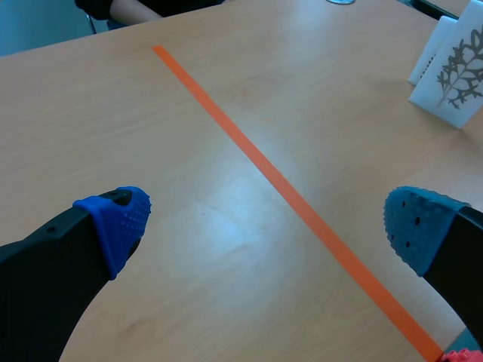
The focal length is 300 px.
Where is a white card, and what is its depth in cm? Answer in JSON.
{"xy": [454, 82], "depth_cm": 42.7}
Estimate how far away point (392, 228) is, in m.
0.104
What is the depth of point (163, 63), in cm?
49.5
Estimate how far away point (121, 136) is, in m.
0.396
